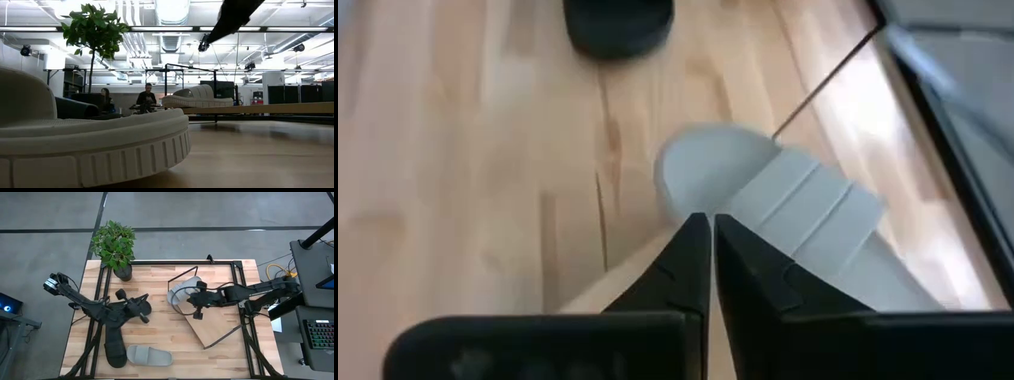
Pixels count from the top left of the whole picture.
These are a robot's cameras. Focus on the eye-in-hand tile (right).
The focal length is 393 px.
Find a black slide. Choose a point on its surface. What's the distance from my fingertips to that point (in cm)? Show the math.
Where the fingertips would meet: at (720, 228), depth ≈ 10.9 cm
Black slide: at (615, 2), depth ≈ 36.2 cm
Forward = object depth - fingertip depth = 36.2 - 10.9 = 25.3 cm
Right of the fingertips ≈ -7.2 cm
Down from the fingertips ≈ -16.5 cm
Total distance = √(forward² + right² + down²) = √(25.3² + (-7.2)² + (-16.5)²) = 31.1 cm
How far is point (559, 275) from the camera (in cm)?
27.6
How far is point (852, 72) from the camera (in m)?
0.441
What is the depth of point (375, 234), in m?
0.260
